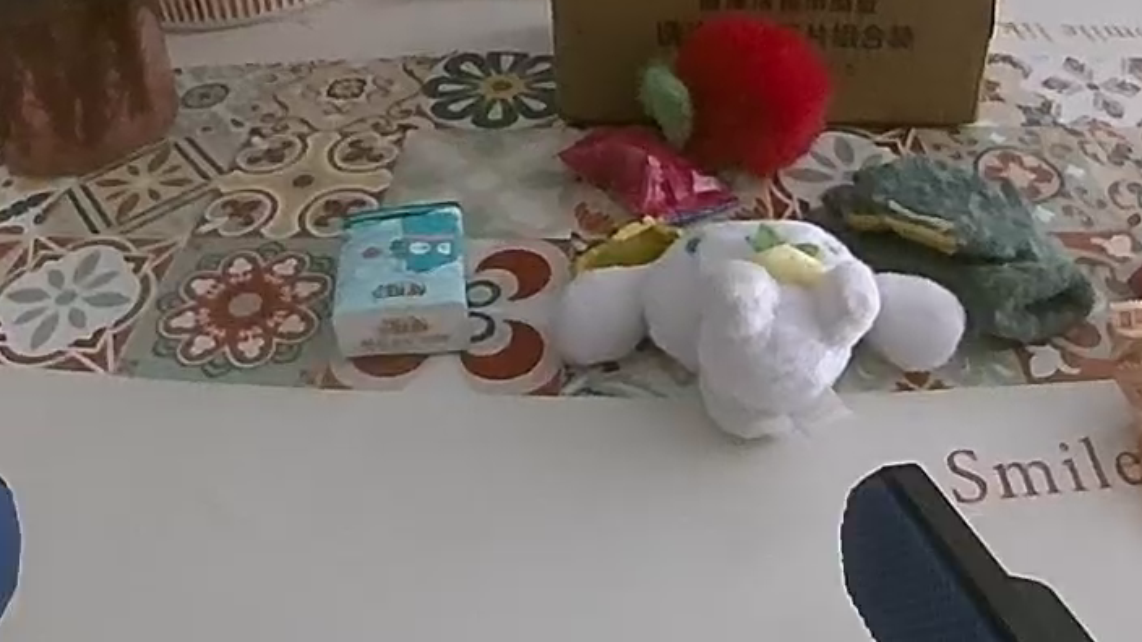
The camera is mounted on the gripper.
The small light-blue tissue pack: which way does the small red snack packet have to move to get there, right or left? Answer: left
Based on the image, is the small light-blue tissue pack more than 2 cm across? Answer: yep
With respect to the picture, does the fluffy white plush toy head down or up to reach the small red snack packet? Answer: up
To reach the fluffy white plush toy, which way would the small light-blue tissue pack need to slide across the image, right or left? Answer: right
To move the bright tile-pattern strip seen at [119, 256] onto the spot where the small light-blue tissue pack seen at [403, 281] is, which way and how far in camera left/right, up/down and forward/back? Answer: right: 14.3 cm / down: 0.3 cm / back: 8.5 cm
With the small red snack packet as the goal, is the required motion of the dark green knitted sock to the left or to the right in the image? Answer: left
